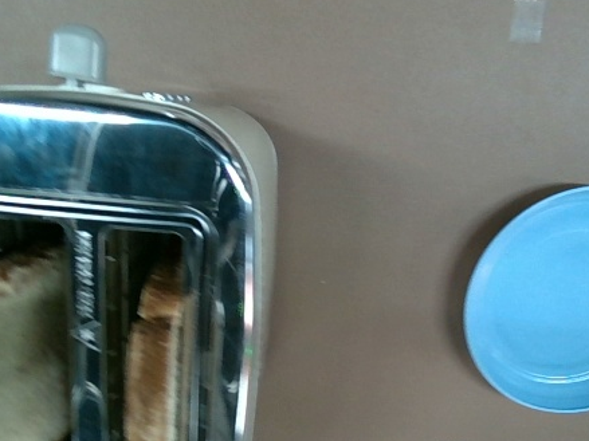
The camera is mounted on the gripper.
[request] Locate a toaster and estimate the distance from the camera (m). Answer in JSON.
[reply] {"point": [89, 322], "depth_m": 0.24}
